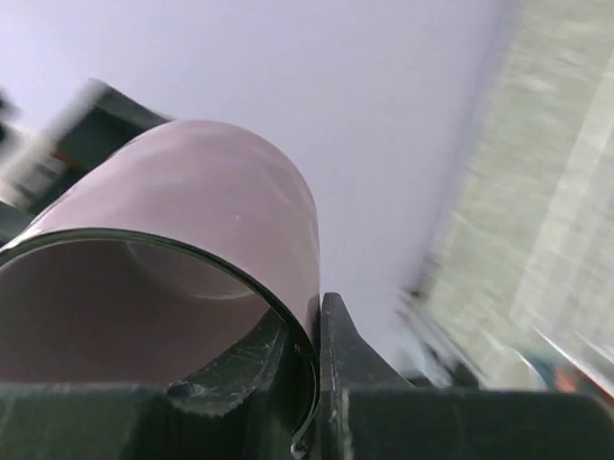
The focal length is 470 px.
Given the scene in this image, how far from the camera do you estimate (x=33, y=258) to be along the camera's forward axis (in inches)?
5.21

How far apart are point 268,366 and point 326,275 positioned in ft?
2.53

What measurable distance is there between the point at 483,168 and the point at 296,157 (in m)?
0.29

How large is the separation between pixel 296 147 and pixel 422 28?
27.3 cm

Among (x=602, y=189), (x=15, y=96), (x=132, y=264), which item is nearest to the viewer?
(x=132, y=264)

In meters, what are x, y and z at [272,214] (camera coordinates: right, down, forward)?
(-0.009, -0.004, 0.130)

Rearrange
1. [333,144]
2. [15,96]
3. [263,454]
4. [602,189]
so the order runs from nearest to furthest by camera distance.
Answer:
[263,454] < [602,189] < [15,96] < [333,144]

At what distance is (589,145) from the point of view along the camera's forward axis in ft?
1.75

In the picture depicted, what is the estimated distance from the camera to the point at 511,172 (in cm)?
65.2

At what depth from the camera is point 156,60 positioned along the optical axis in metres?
0.67

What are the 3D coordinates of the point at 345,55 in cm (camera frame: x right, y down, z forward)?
(6.0, -26.7, 72.8)

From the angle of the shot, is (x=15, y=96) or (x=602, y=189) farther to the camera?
(x=15, y=96)

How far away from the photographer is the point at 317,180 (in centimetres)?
78.5

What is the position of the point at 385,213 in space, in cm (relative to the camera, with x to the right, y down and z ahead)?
(13.9, -2.9, 83.8)

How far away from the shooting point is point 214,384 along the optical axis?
0.08 meters

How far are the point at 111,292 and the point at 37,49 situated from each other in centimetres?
59.5

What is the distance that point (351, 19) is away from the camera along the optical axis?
0.71 m

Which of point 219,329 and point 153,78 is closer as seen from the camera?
point 219,329

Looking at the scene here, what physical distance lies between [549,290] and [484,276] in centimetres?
12.1

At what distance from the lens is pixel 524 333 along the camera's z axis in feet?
1.92

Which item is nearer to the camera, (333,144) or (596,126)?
(596,126)

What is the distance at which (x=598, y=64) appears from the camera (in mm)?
538

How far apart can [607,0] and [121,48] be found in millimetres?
612
